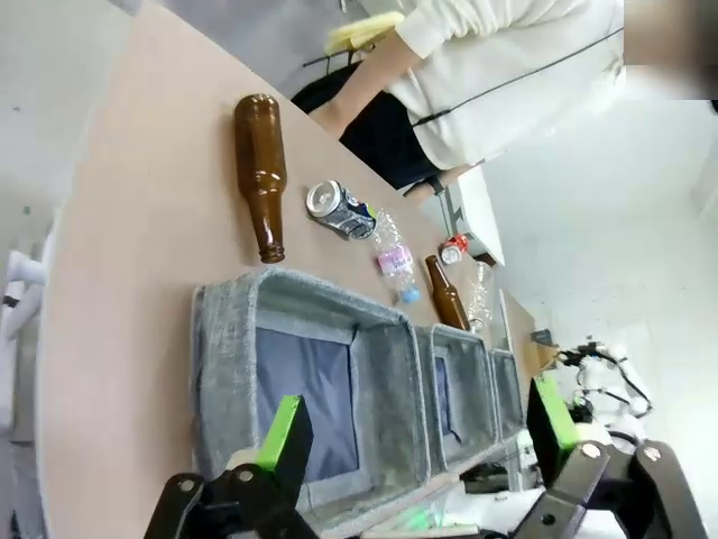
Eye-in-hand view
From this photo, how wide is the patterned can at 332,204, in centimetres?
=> About 5.0 centimetres, judging by the image.
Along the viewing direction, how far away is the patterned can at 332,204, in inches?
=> The patterned can at 332,204 sits about 20.0 inches away.
